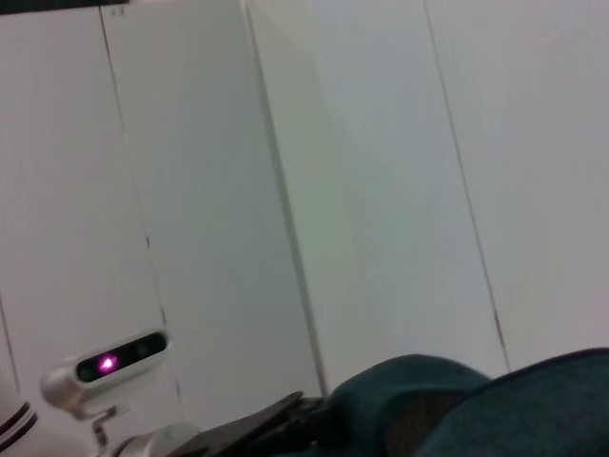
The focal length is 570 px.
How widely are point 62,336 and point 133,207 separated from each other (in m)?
0.350

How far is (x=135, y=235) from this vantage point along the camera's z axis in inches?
55.36

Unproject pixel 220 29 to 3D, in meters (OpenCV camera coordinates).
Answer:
(-0.224, -0.498, 1.437)

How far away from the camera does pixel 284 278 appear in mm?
1462

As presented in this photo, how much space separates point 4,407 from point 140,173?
1022 mm

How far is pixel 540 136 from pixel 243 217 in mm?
947

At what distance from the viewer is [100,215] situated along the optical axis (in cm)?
139.5

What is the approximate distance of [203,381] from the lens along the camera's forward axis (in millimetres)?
1435

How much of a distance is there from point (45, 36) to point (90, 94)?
0.555 ft

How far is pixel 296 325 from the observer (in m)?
1.470

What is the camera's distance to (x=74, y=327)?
1.390 meters

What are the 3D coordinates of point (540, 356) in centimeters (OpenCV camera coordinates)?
(25.7, 14.1, 64.9)

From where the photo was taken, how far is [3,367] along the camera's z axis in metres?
1.360

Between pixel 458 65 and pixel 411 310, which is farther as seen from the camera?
pixel 411 310

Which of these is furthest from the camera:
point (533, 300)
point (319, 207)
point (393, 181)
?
point (319, 207)

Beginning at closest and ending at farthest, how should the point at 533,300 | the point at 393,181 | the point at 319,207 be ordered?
the point at 533,300 → the point at 393,181 → the point at 319,207

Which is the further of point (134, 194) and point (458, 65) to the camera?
point (134, 194)

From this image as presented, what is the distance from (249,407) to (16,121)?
0.888 m

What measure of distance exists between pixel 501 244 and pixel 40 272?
1118 millimetres

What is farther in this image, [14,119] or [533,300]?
[14,119]

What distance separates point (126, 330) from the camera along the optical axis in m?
1.406

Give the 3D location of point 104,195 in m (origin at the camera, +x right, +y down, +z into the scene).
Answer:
(-0.497, -0.085, 1.395)

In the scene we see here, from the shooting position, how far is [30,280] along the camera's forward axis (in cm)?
137.7
